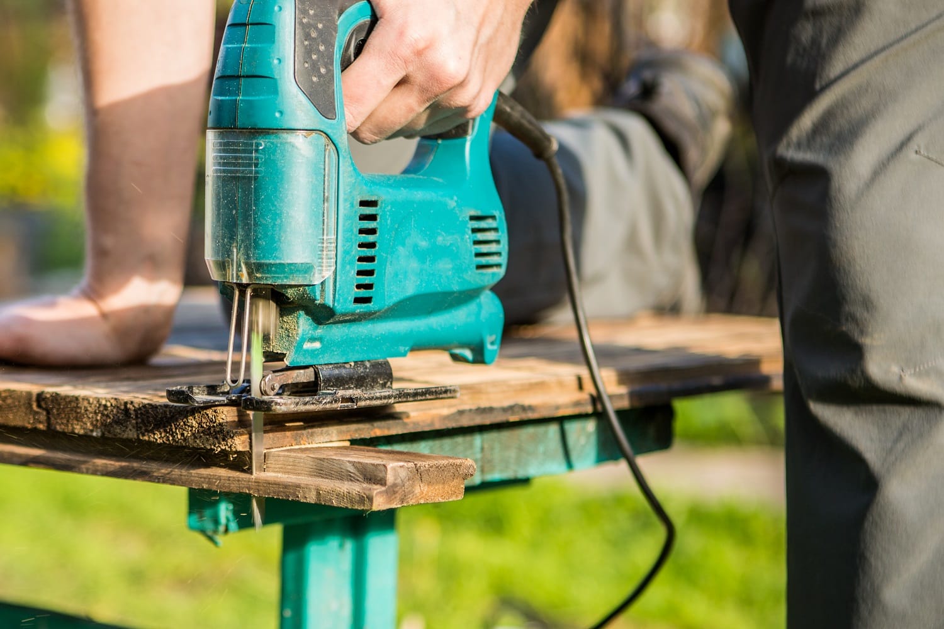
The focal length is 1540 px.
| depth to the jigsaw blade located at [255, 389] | 0.591 m |
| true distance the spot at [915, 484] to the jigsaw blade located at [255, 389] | 0.264 m |
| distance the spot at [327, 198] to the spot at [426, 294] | 0.074 m |
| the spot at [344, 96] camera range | 0.607 m |
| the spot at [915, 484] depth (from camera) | 0.615 m |
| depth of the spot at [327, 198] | 0.600 m |
